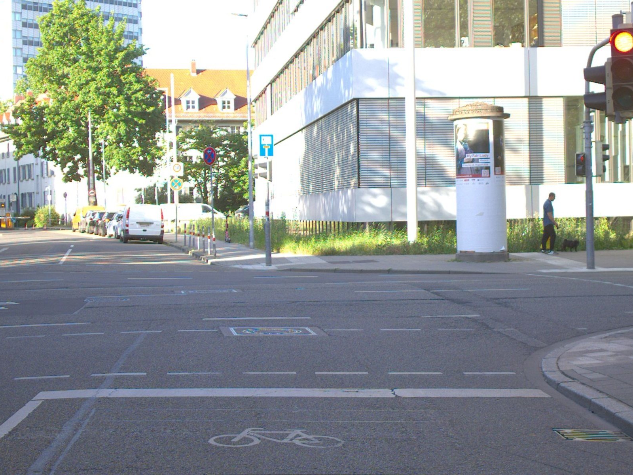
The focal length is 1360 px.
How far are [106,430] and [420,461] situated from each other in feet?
7.65

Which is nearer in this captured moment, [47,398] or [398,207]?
[47,398]

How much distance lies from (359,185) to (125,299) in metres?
26.9

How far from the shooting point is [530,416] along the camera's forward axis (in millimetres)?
10505

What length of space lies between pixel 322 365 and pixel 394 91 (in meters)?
34.2

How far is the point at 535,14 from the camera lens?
5221 cm

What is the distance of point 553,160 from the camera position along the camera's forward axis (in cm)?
4774

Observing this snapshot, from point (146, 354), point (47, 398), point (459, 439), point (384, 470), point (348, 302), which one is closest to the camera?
point (384, 470)

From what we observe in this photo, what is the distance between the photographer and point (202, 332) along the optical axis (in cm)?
1668

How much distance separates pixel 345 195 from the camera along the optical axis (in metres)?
53.0

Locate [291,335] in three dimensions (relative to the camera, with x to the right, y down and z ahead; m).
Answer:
(-0.30, 1.17, 16.25)

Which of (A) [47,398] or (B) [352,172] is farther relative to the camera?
(B) [352,172]

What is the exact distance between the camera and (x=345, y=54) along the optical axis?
178ft

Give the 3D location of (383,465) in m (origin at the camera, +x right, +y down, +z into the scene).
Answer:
(0.42, 1.40, 8.40)

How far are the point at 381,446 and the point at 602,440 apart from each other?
5.35 feet

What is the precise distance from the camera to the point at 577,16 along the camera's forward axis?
157 ft

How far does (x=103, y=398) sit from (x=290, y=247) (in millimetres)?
33517

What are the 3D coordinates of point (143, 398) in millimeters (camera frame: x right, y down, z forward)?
(-1429, 1317, 11191)

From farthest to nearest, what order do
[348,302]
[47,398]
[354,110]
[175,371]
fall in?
[354,110]
[348,302]
[175,371]
[47,398]

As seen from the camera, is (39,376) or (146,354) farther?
(146,354)

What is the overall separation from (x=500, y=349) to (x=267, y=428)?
230 inches

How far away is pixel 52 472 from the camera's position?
8.04m

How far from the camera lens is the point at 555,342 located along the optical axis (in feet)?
52.0
